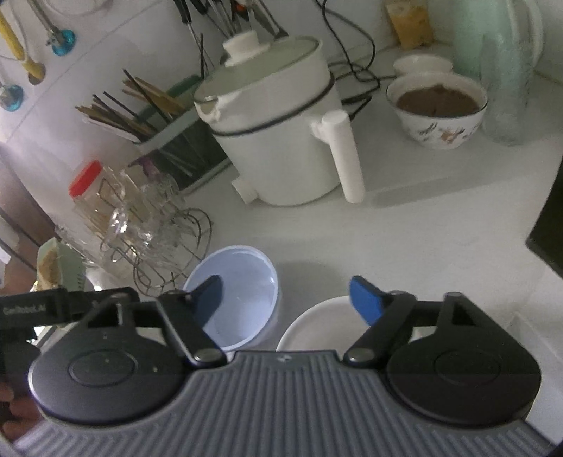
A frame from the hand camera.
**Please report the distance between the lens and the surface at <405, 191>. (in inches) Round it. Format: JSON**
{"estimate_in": 12}

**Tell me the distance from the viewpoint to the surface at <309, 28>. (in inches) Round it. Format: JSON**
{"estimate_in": 19}

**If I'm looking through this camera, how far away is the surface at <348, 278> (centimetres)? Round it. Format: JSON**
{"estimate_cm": 25}

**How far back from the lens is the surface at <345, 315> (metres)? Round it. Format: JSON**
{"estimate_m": 0.20}

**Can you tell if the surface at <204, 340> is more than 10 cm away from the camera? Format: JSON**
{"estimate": false}

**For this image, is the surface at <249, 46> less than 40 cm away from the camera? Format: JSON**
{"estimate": true}

